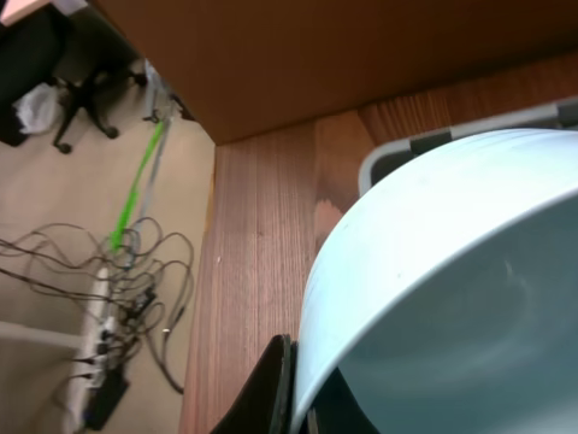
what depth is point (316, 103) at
Somewhere near 45.7 cm.
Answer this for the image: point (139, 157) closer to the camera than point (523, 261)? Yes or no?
No
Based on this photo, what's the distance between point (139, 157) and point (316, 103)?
approx 182.1 cm
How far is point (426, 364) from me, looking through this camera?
The depth is 13.6 cm.
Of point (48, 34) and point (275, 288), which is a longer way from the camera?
That's point (48, 34).
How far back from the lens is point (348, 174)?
Its depth is about 42.4 cm.
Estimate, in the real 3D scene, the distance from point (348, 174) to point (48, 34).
roughly 219.9 cm
